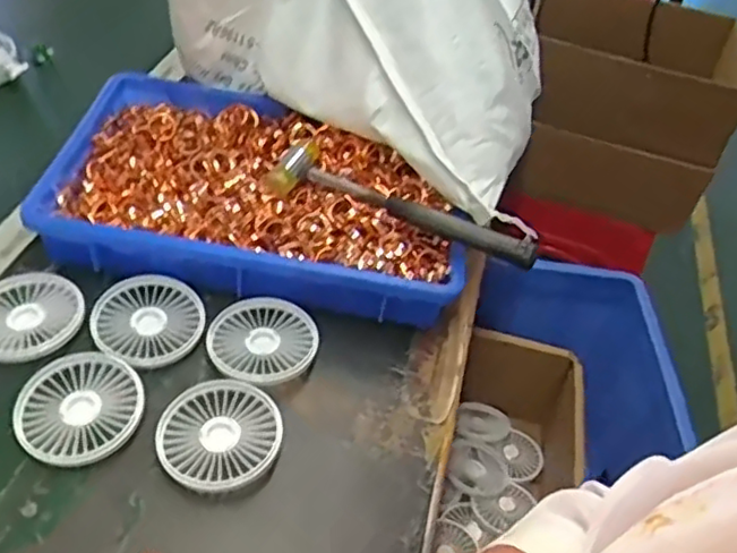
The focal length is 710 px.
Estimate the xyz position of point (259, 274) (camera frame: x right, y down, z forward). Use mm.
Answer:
(-89, -1, 576)

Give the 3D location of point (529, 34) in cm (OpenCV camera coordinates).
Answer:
(20.3, -30.6, 90.9)

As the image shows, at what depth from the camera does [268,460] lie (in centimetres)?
49.6

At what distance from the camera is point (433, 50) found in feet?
2.07

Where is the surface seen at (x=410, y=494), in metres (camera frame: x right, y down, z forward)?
(0.030, 0.156, 0.512)

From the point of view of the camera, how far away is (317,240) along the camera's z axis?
1.971ft

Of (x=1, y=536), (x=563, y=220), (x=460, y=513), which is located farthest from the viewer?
(x=563, y=220)

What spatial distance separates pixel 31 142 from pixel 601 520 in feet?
2.40

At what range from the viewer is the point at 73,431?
1.603ft

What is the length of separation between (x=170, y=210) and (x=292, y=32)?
0.724ft

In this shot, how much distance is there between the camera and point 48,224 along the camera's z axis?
567 millimetres

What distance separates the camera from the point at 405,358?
602mm

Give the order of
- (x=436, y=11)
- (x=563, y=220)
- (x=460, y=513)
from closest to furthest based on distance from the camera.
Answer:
(x=436, y=11) → (x=460, y=513) → (x=563, y=220)

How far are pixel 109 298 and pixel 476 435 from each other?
0.56 m

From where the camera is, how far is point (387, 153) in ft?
2.21

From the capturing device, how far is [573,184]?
1312 millimetres

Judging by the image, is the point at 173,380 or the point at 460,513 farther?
the point at 460,513

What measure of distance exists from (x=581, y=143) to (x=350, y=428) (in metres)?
0.80

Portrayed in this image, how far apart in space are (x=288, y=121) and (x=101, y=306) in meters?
0.27

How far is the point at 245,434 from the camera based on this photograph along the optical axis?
50.9 cm

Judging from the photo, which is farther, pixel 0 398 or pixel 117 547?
pixel 0 398

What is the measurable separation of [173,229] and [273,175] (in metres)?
0.10

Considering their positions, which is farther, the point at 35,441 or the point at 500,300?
the point at 500,300
